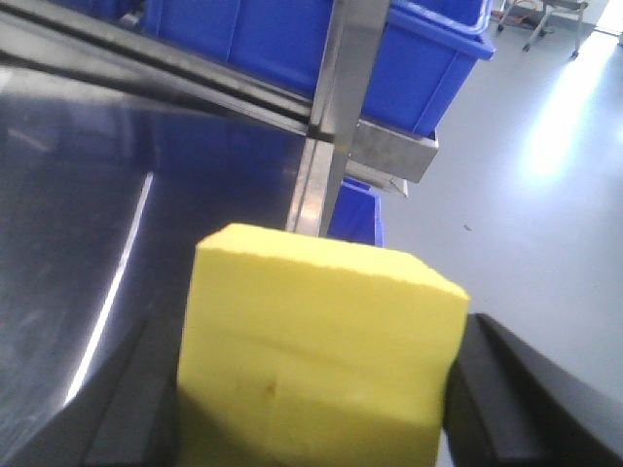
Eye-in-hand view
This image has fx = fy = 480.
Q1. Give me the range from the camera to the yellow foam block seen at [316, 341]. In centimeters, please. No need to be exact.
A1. Approx. 8 centimeters.

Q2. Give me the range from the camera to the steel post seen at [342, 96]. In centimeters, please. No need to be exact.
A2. Approx. 64 centimeters.

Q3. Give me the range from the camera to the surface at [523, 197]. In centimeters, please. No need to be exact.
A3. Approx. 264 centimeters.

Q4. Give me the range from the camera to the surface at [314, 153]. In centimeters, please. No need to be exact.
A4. Approx. 64 centimeters.

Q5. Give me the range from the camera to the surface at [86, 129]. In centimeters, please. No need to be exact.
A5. Approx. 57 centimeters.

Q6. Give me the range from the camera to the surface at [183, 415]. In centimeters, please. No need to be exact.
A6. Approx. 9 centimeters.

